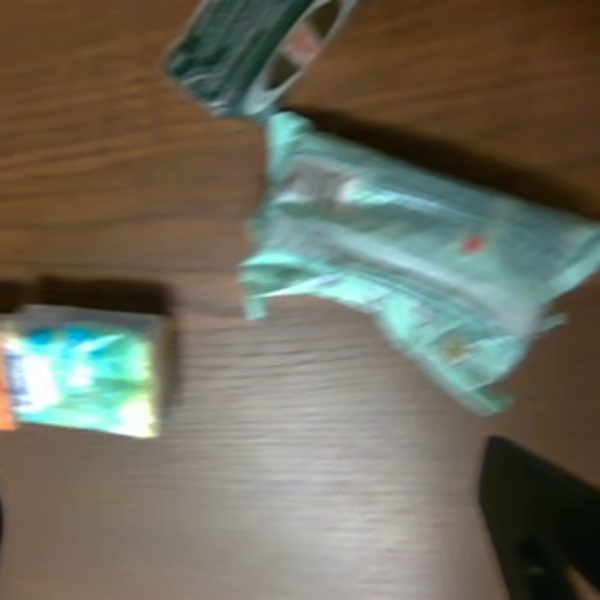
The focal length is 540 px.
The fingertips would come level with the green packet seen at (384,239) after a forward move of 10.8 centimeters.
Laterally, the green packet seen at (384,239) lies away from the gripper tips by 5.6 centimeters right.
